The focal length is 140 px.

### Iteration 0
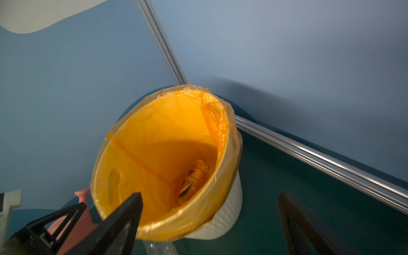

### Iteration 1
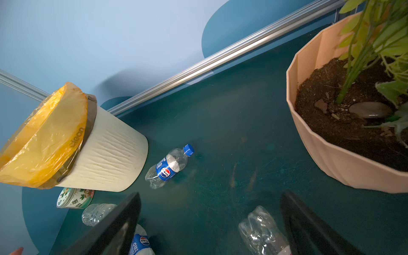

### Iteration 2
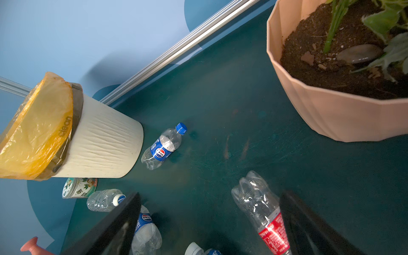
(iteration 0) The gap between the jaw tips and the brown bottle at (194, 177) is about 331 millimeters.
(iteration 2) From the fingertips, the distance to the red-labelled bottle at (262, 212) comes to 164 millimeters.
